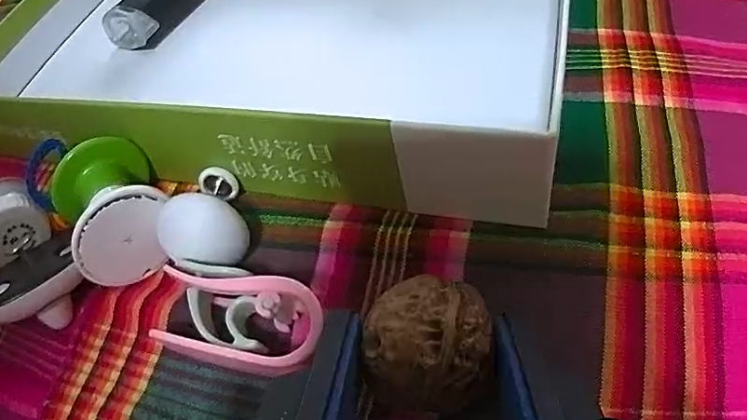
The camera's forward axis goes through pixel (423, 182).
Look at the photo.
What is the position of the brown wrinkled walnut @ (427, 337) expressed in the camera frame? Axes: x right, y down, z forward. Answer in inches. (0.0, 1.2, 4.2)
